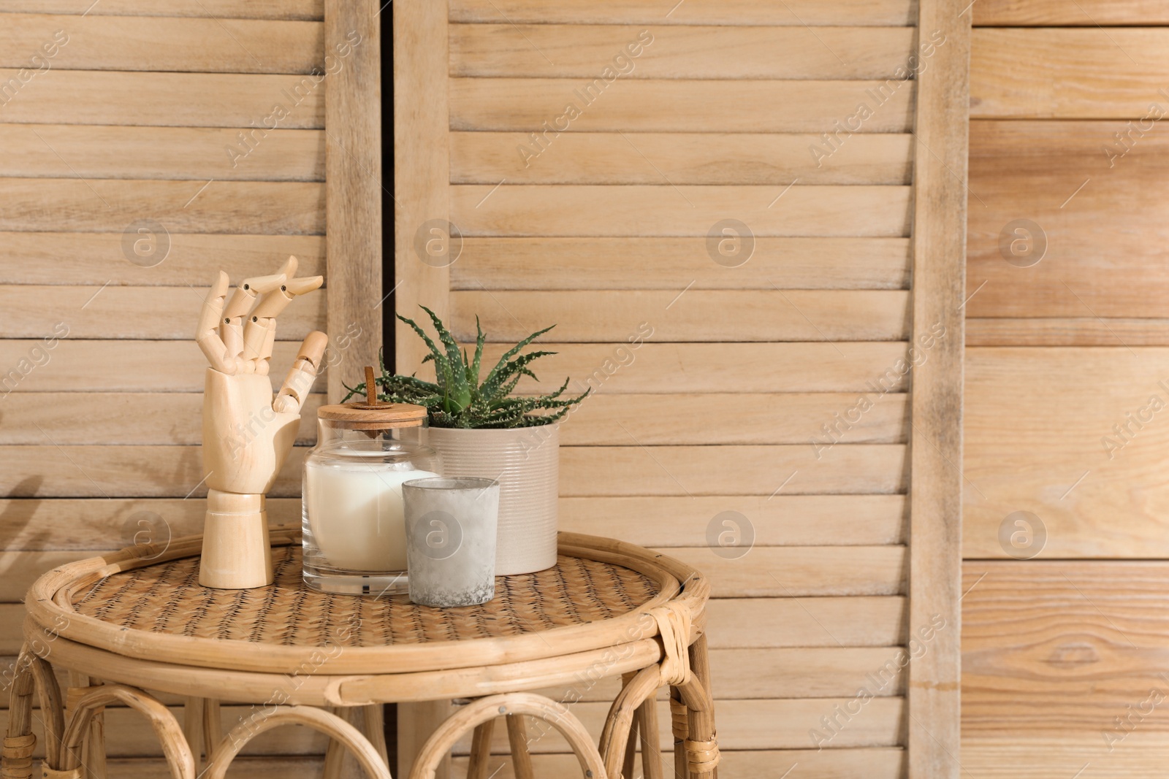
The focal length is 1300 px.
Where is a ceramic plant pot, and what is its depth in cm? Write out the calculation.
Position in the image: (516, 487)
Edge pixels: (484, 430), (551, 566)
Size in pixels = sqrt((551 - 484)^2 + (566 - 430)^2) = 152 px
Physical size ≈ 10.7 cm
Distance from the camera = focal length * physical size / size in pixels = 1300 * 10.7 / 152 = 91.5 cm
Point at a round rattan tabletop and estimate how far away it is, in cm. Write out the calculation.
Position in the image: (356, 628)
Edge pixels: (25, 628), (698, 619)
Size in pixels = sqrt((698 - 25)^2 + (628 - 619)^2) = 673 px
Physical size ≈ 41.4 cm
Distance from the camera = focal length * physical size / size in pixels = 1300 * 41.4 / 673 = 80.0 cm
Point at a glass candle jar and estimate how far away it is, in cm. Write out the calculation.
Position in the image: (362, 496)
Edge pixels: (344, 592), (379, 403)
Size in pixels = sqrt((379 - 344)^2 + (592 - 403)^2) = 192 px
Physical size ≈ 13.0 cm
Distance from the camera = focal length * physical size / size in pixels = 1300 * 13.0 / 192 = 88.0 cm
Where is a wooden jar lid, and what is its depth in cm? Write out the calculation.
Position in the image: (374, 415)
Edge pixels: (317, 412), (426, 417)
Size in pixels = sqrt((426 - 317)^2 + (417 - 412)^2) = 109 px
Physical size ≈ 7.3 cm
Distance from the camera = focal length * physical size / size in pixels = 1300 * 7.3 / 109 = 87.1 cm
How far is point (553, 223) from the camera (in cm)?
112.5
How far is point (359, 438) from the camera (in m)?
0.895
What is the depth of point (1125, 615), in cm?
118.4
